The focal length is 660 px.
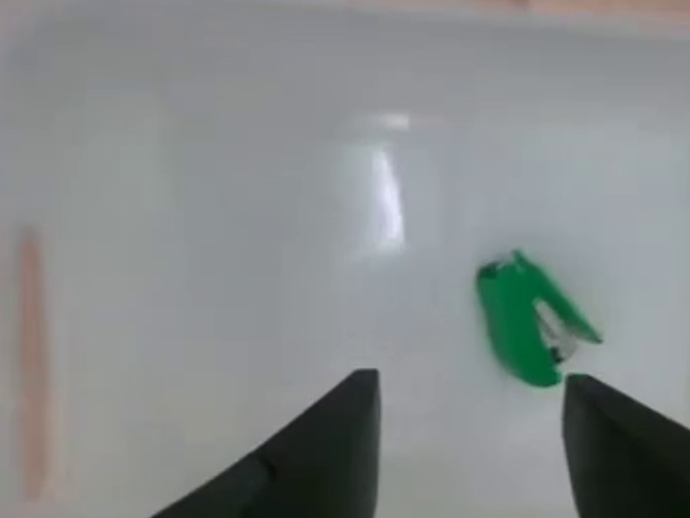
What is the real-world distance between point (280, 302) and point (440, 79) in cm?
8.2

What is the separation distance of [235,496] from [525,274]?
14.0 cm

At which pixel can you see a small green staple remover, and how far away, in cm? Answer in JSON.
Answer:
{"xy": [533, 320], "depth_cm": 18.9}

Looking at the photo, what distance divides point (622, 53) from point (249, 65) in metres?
0.117

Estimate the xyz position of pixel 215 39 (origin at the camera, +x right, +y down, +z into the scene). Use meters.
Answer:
(-0.036, -0.062, 0.196)

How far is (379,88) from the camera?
199 millimetres

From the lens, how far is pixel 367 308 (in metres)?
0.201

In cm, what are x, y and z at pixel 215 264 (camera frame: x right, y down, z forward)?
(-3.7, 0.2, 19.7)

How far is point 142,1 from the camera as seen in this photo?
0.194 metres

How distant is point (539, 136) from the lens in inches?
7.95

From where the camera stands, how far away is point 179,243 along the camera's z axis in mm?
196

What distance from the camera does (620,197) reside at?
8.08 inches

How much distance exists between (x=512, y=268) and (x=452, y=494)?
7.6 centimetres

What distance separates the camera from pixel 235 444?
0.656 ft

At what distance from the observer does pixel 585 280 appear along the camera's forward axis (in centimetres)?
20.6
